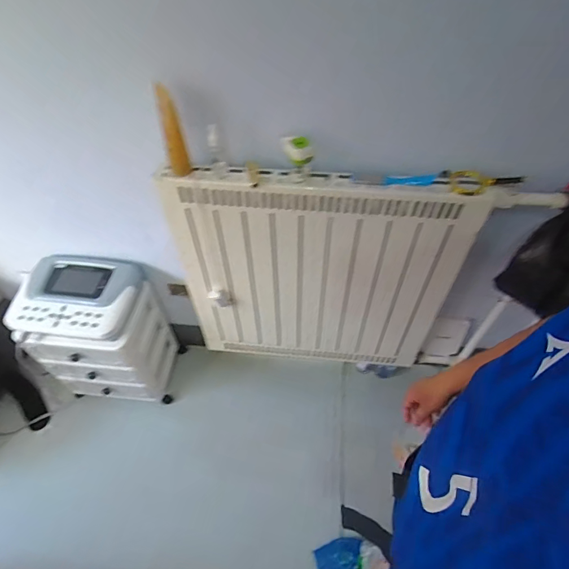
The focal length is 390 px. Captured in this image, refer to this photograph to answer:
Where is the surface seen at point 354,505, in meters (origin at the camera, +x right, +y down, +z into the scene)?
(0.232, 0.735, 1.297)

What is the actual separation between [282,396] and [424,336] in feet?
1.90

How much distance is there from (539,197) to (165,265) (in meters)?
1.05

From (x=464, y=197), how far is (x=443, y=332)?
63.3cm

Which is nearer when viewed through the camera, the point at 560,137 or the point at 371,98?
the point at 371,98

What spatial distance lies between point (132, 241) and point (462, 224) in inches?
36.87

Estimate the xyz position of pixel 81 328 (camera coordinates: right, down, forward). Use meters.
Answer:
(-0.565, 0.122, 1.085)

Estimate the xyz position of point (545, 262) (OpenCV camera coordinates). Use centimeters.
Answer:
(59.3, -4.9, 88.5)

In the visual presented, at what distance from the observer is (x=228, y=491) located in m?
1.38

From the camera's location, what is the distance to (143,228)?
1.17 meters

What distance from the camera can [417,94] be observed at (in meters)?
0.57

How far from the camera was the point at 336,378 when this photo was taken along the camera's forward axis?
152.2 cm

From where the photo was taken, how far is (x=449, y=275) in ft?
3.42

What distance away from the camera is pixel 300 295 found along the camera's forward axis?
116.4cm

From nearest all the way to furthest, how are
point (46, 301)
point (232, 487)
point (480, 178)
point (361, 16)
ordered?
point (361, 16)
point (480, 178)
point (46, 301)
point (232, 487)

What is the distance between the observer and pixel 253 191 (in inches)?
32.68

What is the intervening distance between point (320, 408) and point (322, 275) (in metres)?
0.63

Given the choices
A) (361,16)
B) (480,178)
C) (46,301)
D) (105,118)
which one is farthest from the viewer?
(46,301)

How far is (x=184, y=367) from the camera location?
1.53 meters

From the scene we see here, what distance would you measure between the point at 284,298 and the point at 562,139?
75.3 cm

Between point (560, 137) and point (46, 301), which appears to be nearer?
point (560, 137)

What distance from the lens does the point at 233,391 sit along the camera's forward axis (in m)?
1.50

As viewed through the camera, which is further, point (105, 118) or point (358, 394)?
point (358, 394)
